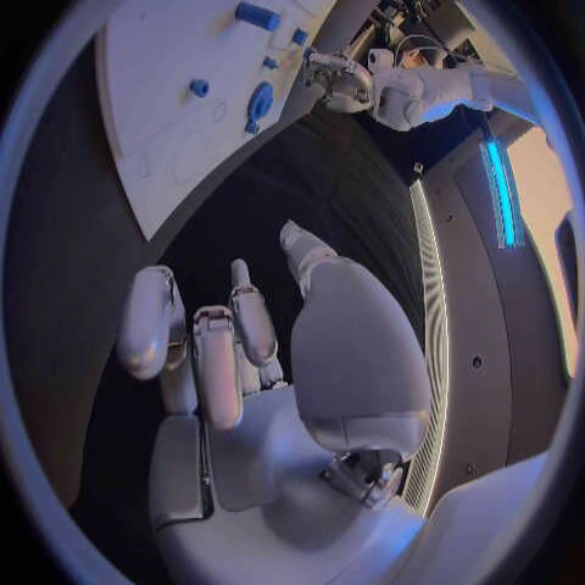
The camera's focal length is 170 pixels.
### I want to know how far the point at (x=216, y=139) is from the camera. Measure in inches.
7.4 inches from the camera.

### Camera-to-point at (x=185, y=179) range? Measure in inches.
About 7.1 inches.

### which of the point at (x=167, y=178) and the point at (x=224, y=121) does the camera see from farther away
The point at (x=224, y=121), it's more distant.

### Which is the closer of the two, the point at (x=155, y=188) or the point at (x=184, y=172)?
I'd say the point at (x=155, y=188).

